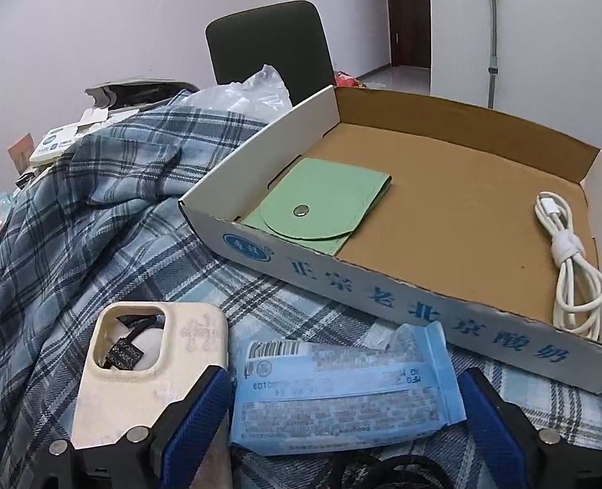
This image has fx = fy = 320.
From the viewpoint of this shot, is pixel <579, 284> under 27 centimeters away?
yes

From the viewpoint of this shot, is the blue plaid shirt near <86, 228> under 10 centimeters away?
no

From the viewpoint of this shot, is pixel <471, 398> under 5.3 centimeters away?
no

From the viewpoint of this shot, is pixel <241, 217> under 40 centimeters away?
yes

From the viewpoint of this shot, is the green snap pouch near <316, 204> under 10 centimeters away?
no

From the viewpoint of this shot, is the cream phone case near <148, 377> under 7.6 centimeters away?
no

